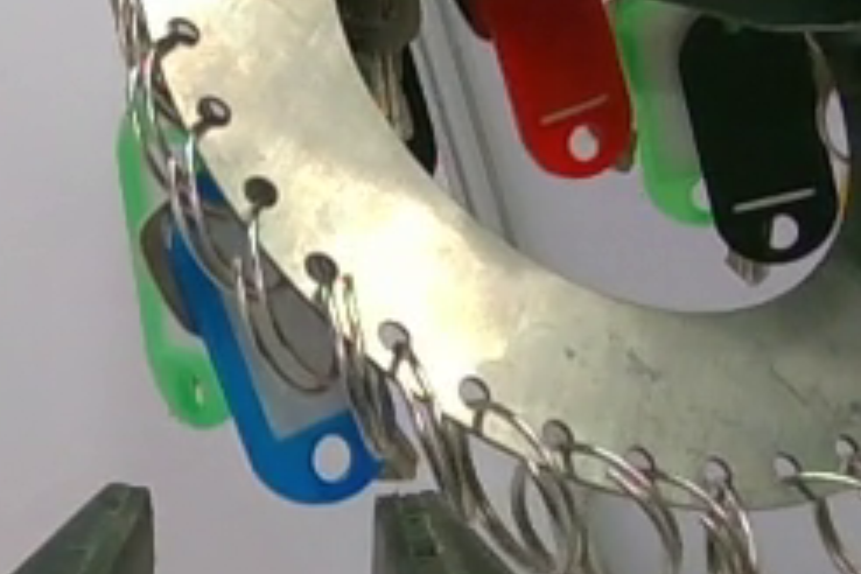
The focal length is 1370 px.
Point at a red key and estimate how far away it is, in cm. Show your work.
Position in the image: (547, 26)
Endpoints: (506, 78), (615, 42)
Size in the image = √((615 - 506)² + (78 - 42)²) = 115 px
True size ≈ 1.7 cm
Distance from the camera = focal length × true size / size in the image = 1370 × 1.7 / 115 = 20.3 cm
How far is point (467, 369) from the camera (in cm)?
15.6
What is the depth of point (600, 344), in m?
0.163
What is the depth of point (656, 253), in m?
0.868
